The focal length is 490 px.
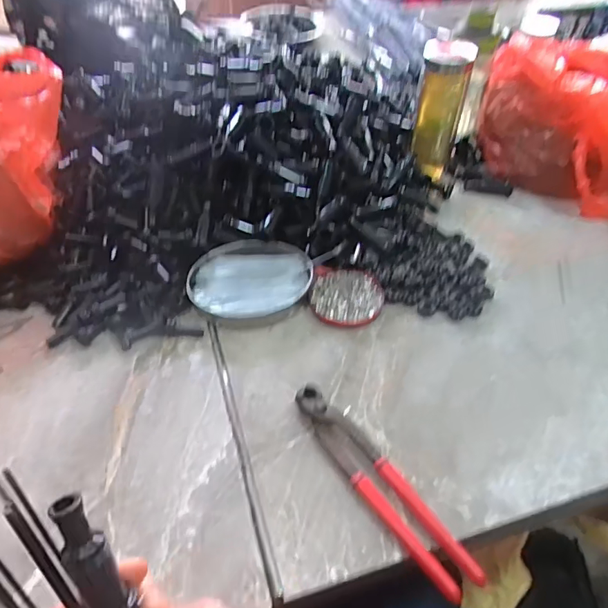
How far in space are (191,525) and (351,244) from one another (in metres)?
0.35

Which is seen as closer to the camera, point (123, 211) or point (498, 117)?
point (123, 211)

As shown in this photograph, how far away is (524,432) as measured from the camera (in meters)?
0.44

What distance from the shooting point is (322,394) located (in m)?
0.46

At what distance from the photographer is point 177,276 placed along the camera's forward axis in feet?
1.74

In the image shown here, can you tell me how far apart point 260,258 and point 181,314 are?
0.11m

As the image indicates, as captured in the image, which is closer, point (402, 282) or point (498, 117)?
point (402, 282)

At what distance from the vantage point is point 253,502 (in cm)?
39.2

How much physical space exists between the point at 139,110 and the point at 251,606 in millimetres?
563

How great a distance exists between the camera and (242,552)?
1.205ft

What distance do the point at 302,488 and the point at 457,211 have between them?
43.1 cm

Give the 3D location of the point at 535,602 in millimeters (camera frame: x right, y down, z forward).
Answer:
(249, 322, 524)

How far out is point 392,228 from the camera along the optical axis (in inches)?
24.24

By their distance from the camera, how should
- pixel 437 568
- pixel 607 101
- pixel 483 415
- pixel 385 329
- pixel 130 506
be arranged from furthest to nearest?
1. pixel 607 101
2. pixel 385 329
3. pixel 483 415
4. pixel 130 506
5. pixel 437 568

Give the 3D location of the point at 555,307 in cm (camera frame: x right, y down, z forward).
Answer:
(28.4, 0.4, 54.9)

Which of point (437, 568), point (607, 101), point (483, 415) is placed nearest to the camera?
point (437, 568)

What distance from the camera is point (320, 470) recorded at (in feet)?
1.35

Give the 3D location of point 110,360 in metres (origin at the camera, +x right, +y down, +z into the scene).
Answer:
(-0.193, 0.056, 0.485)

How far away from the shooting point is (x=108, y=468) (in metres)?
0.41

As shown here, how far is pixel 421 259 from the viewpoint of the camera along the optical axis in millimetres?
583

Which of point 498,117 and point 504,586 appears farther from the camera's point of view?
point 498,117

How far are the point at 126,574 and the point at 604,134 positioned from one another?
2.338 feet

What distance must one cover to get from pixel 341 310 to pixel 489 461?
20.8 cm
